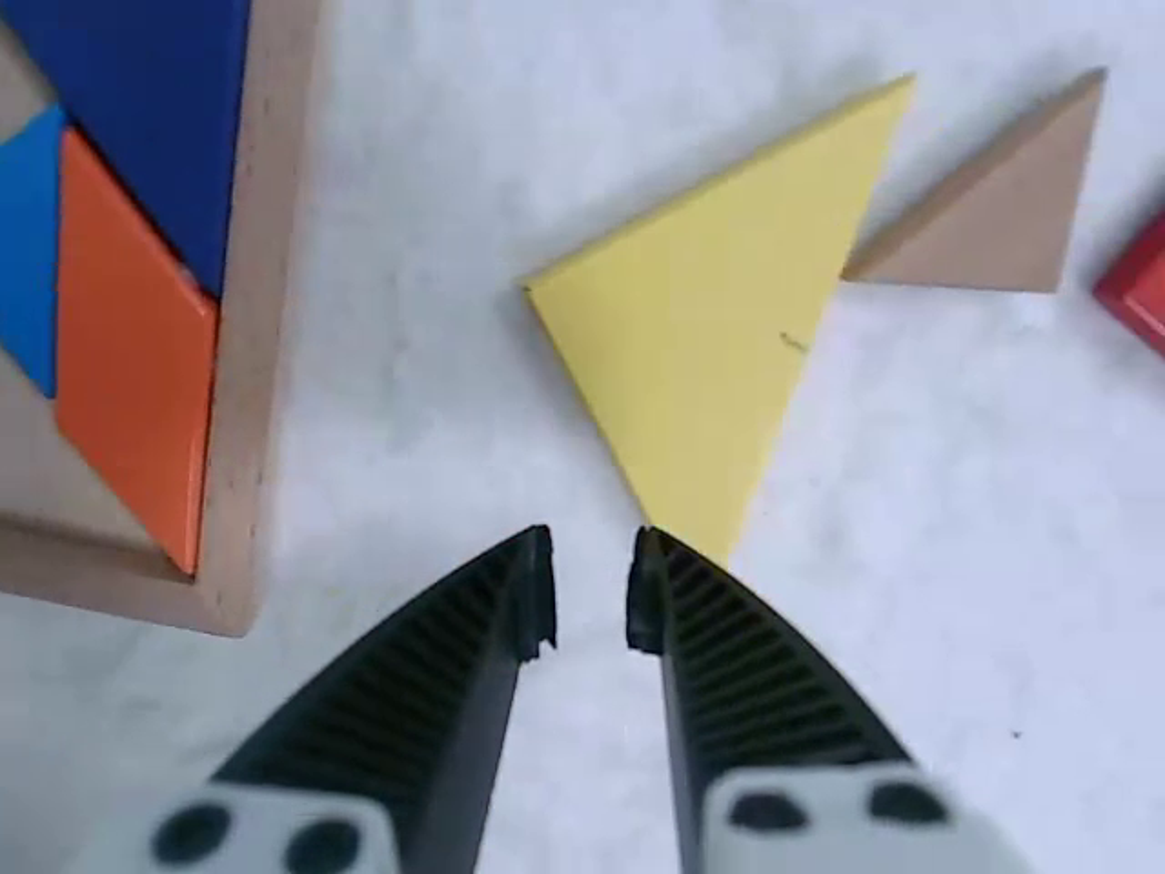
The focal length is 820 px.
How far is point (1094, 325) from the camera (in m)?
0.138
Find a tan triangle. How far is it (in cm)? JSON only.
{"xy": [1003, 208], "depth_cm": 12.6}
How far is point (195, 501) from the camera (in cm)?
14.9
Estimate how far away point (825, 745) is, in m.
0.084
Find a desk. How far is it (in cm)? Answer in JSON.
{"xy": [457, 111], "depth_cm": 13.1}
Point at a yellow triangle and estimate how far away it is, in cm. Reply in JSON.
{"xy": [730, 345], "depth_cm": 13.5}
